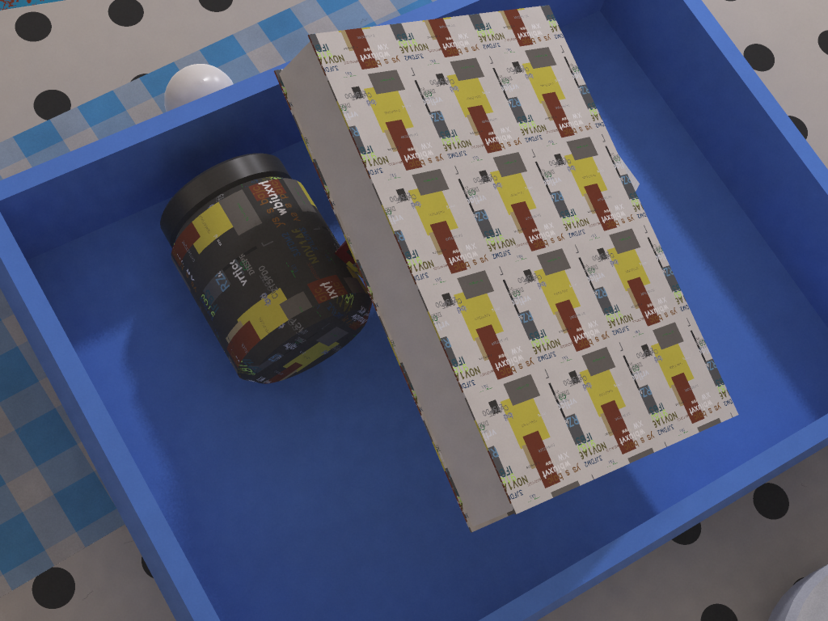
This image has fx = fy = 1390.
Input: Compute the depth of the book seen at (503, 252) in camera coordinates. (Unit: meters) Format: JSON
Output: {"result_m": 0.633}
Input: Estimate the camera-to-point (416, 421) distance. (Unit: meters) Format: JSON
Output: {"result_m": 0.724}
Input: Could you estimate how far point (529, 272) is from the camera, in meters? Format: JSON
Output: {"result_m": 0.638}
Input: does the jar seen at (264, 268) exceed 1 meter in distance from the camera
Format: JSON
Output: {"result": false}
